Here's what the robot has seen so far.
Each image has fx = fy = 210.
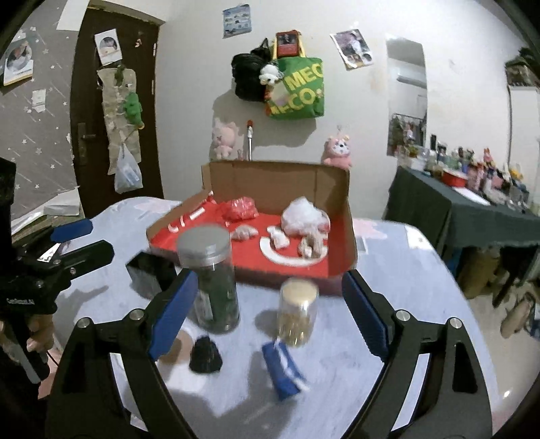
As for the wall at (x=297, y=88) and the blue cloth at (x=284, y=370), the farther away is the wall.
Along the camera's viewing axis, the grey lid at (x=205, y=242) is 19.1cm out.
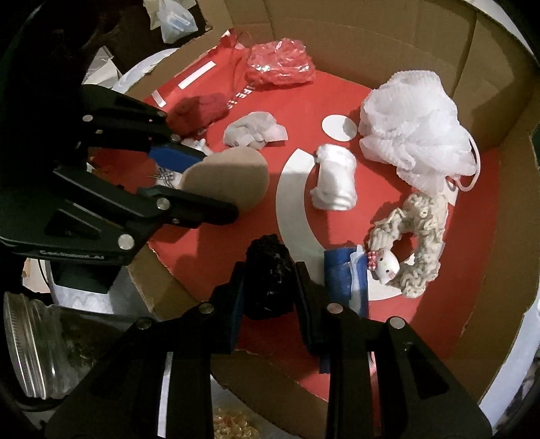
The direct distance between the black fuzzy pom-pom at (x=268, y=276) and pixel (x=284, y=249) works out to 2.0cm.
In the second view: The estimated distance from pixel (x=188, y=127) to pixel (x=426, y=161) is 19.6cm.
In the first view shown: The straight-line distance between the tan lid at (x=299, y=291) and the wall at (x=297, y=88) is 107.2cm.
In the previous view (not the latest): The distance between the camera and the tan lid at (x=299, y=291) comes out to 19.9cm.
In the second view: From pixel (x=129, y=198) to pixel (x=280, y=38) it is 23.1cm.
